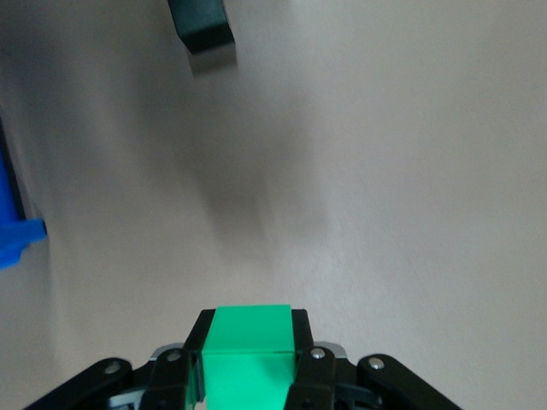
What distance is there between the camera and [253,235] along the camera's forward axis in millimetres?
263

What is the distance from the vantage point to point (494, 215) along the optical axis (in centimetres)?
25.5

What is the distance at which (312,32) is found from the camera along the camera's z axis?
249mm

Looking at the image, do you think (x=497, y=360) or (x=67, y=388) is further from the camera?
(x=497, y=360)

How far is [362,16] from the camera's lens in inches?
9.71

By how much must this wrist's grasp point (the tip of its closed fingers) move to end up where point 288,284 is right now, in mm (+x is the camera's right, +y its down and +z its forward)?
(21, 3, 102)

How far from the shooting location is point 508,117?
249mm

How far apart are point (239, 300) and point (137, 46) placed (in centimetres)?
21.5

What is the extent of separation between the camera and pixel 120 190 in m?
0.263

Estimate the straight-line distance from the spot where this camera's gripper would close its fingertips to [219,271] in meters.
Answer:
0.109

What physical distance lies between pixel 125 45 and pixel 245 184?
14.3 cm

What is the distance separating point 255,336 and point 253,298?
142 mm

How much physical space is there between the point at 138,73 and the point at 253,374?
235mm

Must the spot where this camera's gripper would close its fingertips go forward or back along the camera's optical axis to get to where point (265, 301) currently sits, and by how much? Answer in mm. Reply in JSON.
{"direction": "forward", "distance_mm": 104}

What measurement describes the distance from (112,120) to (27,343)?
202mm

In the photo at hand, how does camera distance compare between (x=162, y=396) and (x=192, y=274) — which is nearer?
(x=162, y=396)

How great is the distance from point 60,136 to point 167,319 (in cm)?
17.0

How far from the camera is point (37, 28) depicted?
25.5 centimetres

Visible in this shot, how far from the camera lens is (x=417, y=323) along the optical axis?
26.5cm

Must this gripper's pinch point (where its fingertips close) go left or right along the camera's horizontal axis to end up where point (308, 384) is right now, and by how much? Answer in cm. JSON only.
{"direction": "right", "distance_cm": 2.0}

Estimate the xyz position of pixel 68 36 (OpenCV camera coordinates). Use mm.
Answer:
(-161, -133, 255)

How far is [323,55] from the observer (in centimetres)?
25.0

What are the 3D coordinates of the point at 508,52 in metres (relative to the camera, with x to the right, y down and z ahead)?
(0.174, -0.115, 0.245)

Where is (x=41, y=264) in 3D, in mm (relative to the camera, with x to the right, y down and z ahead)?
(-193, 48, 271)

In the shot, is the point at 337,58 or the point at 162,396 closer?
the point at 162,396
